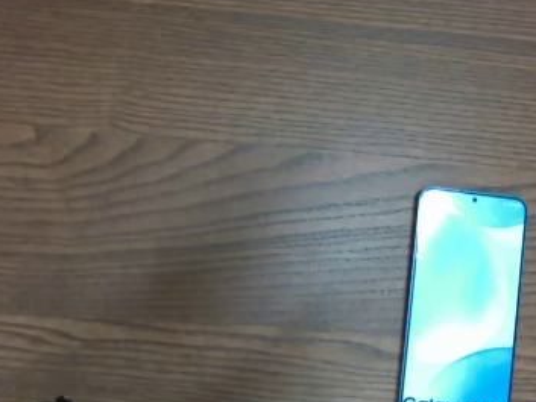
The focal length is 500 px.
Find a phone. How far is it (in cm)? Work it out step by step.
Location: (469, 223)
Opposite edges: (408, 304), (517, 314)
Size in pixels = sqrt((517 - 408)**2 + (314 - 304)**2) = 109 px
True size ~ 7.4 cm
Distance from the camera = focal length * true size / size in pixels = 500 * 7.4 / 109 = 33.9 cm
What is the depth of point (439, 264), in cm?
32.7
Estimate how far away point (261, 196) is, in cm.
32.7
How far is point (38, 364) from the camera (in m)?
0.312
